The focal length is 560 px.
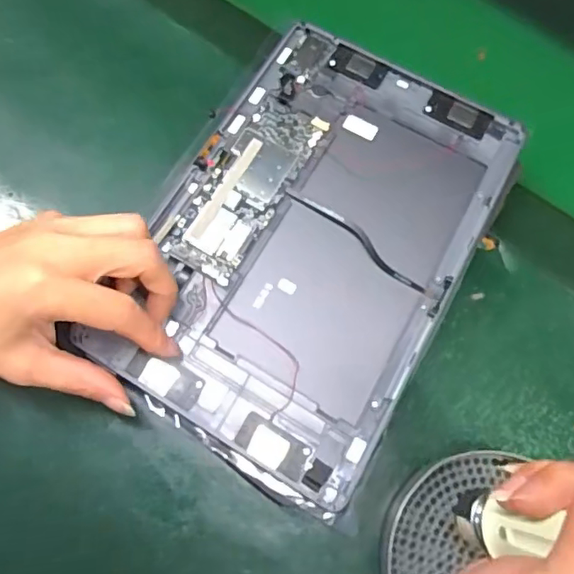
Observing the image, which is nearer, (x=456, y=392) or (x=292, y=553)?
(x=292, y=553)

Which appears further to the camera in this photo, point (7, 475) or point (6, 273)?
point (7, 475)

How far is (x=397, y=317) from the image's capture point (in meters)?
0.316

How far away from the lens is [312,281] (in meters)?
0.320

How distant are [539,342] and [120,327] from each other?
9.68 inches

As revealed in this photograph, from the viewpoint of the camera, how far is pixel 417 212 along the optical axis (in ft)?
1.088

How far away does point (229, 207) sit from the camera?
326 mm

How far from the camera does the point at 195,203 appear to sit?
1.067 feet

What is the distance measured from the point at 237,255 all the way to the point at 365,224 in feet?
0.252

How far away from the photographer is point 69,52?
0.375 meters

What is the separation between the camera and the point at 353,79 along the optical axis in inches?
14.10

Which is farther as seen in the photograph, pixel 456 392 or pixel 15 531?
pixel 456 392

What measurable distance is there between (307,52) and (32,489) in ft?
1.019

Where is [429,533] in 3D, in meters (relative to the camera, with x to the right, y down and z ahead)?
(0.072, 0.126, 0.305)

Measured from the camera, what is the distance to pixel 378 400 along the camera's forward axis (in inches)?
11.89

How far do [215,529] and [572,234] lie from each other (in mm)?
280

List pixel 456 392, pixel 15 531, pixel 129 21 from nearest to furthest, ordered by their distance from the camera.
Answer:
pixel 15 531
pixel 456 392
pixel 129 21

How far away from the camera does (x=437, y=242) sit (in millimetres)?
329

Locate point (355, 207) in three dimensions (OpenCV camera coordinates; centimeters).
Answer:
(4.0, -4.8, 32.9)

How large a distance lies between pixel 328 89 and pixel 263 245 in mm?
117

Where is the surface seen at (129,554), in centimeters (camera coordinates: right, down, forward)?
(-8.2, 13.7, 29.3)

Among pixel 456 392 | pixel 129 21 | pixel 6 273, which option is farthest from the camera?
pixel 129 21

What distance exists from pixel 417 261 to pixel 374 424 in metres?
0.095
